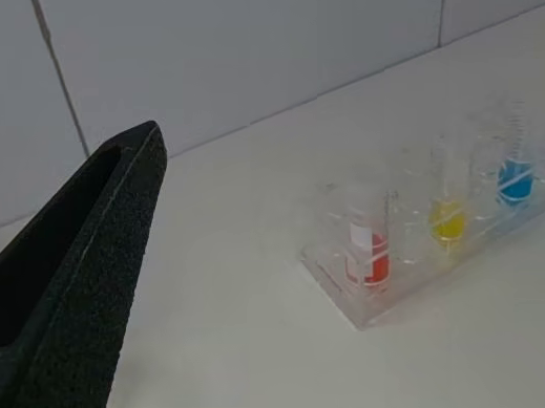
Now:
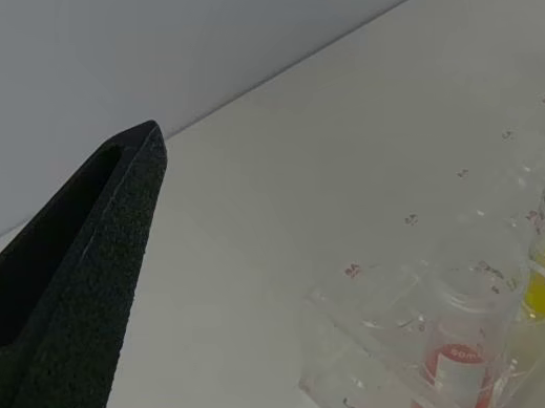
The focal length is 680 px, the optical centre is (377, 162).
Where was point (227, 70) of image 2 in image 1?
[297, 81]
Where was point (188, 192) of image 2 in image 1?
[260, 151]
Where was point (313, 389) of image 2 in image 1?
[304, 259]
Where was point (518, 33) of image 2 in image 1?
[506, 77]
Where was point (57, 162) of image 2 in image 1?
[188, 122]
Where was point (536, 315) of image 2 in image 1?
[440, 239]
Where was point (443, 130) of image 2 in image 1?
[430, 134]
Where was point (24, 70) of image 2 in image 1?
[178, 67]
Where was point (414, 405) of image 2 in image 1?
[344, 258]
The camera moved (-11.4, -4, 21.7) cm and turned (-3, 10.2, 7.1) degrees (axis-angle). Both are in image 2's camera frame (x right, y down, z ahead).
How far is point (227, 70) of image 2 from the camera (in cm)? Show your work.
In image 1: (297, 81)
Lens distortion: small
With the camera's turn undone = (297, 81) rotated by (3, -10.2, -7.1) degrees = (157, 59)
Parallax in x = 157 - 227 = -70 px
Pixels from centre = 157 - 377 = -220 px
Depth = (focal length * move right - pixels from centre * move ahead) / parallax = (680 * (-11.4) - (-220) * 21.7) / (-70) = (-7752 - (-4774)) / (-70) = -2978 / (-70) = 42.5 cm
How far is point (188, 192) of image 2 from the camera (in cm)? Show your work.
In image 1: (260, 151)
Lens distortion: small
With the camera's turn undone = (260, 151) rotated by (3, -10.2, -7.1) degrees = (127, 137)
Parallax in x = 127 - 188 = -61 px
Pixels from centre = 127 - 377 = -250 px
Depth = (focal length * move right - pixels from centre * move ahead) / parallax = (680 * (-11.4) - (-250) * 21.7) / (-61) = (-7752 - (-5425)) / (-61) = -2327 / (-61) = 38.1 cm
